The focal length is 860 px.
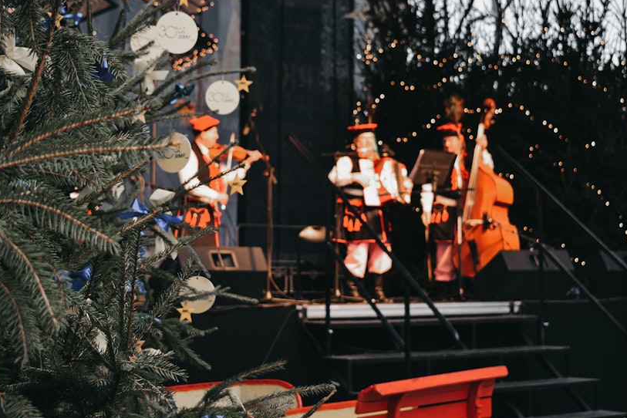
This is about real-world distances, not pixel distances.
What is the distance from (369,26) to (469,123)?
6.74 feet

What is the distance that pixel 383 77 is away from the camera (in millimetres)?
11096

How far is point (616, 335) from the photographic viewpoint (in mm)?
6881

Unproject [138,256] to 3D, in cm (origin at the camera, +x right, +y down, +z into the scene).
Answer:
(-26, 7, 129)

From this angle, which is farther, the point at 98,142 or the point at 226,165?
the point at 226,165

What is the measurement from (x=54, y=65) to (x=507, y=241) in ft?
22.7

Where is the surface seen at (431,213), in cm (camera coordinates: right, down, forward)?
(117, 4, 856)

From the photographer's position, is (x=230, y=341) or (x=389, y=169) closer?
(x=230, y=341)

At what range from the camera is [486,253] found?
26.0 ft

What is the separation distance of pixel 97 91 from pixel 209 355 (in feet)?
13.9

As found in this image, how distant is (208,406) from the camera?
1375 mm

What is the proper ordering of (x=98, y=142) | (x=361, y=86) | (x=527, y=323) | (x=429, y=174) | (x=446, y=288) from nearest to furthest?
(x=98, y=142), (x=527, y=323), (x=429, y=174), (x=446, y=288), (x=361, y=86)

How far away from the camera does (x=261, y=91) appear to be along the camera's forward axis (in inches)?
423

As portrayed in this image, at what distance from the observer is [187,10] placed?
382 inches

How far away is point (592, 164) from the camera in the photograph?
9136mm

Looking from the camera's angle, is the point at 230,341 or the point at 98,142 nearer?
the point at 98,142

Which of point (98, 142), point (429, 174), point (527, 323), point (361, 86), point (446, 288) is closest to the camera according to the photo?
point (98, 142)

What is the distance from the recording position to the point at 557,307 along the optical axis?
666cm

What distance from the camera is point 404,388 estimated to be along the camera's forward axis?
2966 mm

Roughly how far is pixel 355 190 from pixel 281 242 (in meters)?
2.98

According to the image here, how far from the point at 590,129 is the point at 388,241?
9.23 feet

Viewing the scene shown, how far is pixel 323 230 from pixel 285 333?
80.9 inches

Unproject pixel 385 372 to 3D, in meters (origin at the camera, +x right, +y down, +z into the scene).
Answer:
(0.51, 1.15, 6.11)
